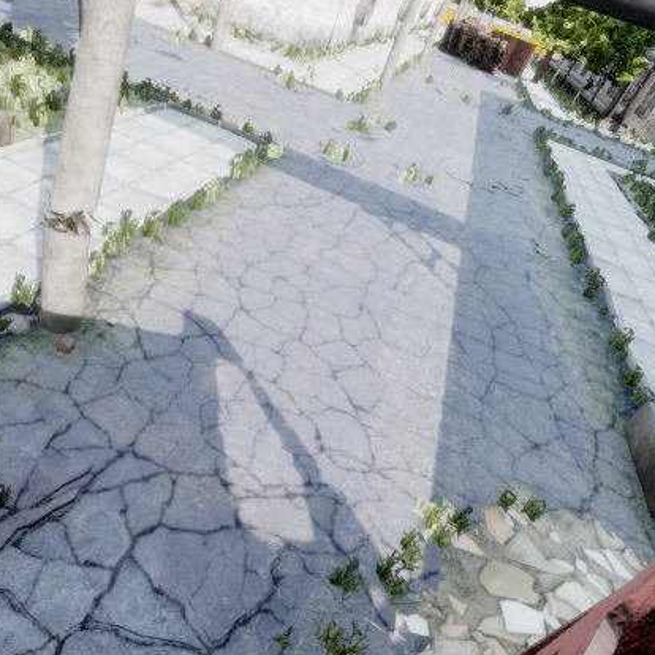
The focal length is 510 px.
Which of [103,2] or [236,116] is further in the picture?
[236,116]

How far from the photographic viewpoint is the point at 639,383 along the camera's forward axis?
9703mm

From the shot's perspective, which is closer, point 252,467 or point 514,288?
point 252,467

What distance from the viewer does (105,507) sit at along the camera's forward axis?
454cm

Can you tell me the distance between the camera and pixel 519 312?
1051 centimetres

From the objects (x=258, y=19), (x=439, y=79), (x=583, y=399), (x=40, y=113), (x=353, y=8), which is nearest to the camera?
(x=583, y=399)

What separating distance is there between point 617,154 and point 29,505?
34.6 m

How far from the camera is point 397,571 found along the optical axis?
4.77 meters

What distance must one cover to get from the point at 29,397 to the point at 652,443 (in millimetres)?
8060

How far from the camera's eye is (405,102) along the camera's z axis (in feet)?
78.9

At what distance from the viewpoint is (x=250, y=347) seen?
6898mm

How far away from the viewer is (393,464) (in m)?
6.24

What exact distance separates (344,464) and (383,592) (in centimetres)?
137

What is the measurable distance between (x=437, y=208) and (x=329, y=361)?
7990 mm

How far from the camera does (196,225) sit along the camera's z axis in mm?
8872

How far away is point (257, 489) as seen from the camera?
5.28 meters

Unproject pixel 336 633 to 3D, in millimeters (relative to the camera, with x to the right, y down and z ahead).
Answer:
(40, 2422, 4253)

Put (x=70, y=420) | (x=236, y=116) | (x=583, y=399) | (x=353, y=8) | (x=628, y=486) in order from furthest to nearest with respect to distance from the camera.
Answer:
1. (x=353, y=8)
2. (x=236, y=116)
3. (x=583, y=399)
4. (x=628, y=486)
5. (x=70, y=420)

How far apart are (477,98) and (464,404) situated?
29242 millimetres

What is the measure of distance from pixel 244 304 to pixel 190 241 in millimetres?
1772

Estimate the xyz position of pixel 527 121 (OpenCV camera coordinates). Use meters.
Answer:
(11.66, -12.32, 30.75)

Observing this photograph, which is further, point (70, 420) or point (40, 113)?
point (40, 113)

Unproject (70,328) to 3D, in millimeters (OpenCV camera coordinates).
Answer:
(-3148, 5, 5870)
